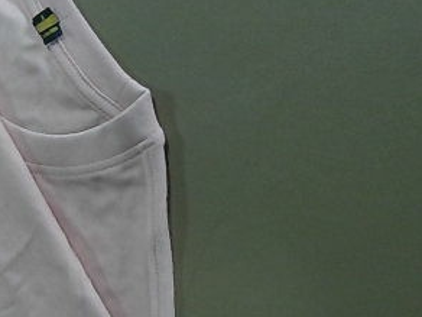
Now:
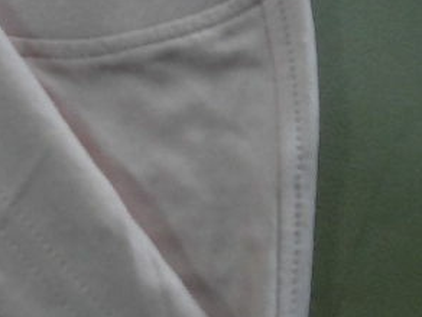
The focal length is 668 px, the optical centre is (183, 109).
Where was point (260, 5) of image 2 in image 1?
[139, 155]
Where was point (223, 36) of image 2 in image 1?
[123, 170]
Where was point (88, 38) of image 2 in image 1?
[63, 166]
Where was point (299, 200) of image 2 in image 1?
[155, 257]
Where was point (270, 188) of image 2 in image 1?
[142, 249]
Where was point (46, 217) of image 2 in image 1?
[41, 255]
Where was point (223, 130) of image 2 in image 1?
[122, 218]
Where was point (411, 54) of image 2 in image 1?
[215, 184]
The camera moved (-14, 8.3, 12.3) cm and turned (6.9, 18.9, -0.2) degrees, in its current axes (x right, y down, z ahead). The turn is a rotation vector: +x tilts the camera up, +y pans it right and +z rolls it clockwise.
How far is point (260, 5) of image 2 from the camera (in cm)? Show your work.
Same point in image 1: (139, 155)
Lens distortion: small
Corrected for the turn = (139, 155) rotated by (-6.9, -18.9, 0.2) degrees = (-99, 244)
Shift in x = -99 - 260 = -359 px
Pixels from centre = -99 - 183 = -282 px
Depth = (focal length * move right - pixels from centre * move ahead) / shift = (668 * (-14) - (-282) * 12.3) / (-359) = (-9352 - (-3468.6)) / (-359) = -5883.4 / (-359) = 16.4 cm
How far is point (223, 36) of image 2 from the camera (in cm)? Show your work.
Same point in image 1: (123, 170)
Lens distortion: small
Corrected for the turn = (123, 170) rotated by (-6.9, -18.9, 0.2) degrees = (-119, 262)
Shift in x = -119 - 223 = -342 px
Pixels from centre = -119 - 183 = -302 px
Depth = (focal length * move right - pixels from centre * move ahead) / shift = (668 * (-14) - (-302) * 12.3) / (-342) = (-9352 - (-3714.6)) / (-342) = -5637.4 / (-342) = 16.5 cm
